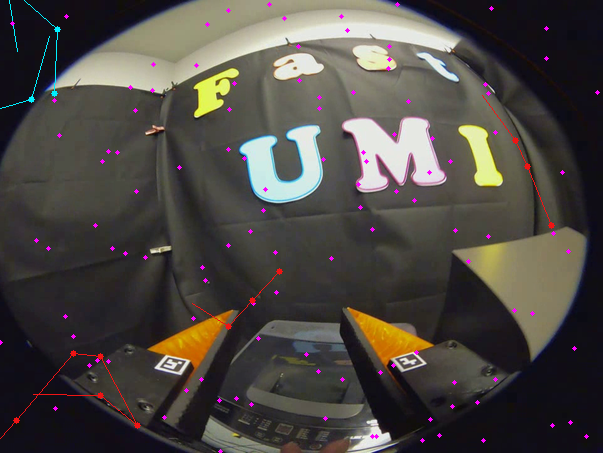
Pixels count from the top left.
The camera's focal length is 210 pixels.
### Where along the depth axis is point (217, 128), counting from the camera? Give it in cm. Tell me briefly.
Estimated at 76.0cm.

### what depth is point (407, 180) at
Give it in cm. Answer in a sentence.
It's roughly 64.7cm from the lens.

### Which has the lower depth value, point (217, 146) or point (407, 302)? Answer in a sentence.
Point (407, 302) is in front.

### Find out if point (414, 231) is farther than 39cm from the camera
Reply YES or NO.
YES.

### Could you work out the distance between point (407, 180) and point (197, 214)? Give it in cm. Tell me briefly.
Approximately 84.8cm.

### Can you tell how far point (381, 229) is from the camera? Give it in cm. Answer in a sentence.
The depth is 67.4cm.

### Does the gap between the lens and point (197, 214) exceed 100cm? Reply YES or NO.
NO.

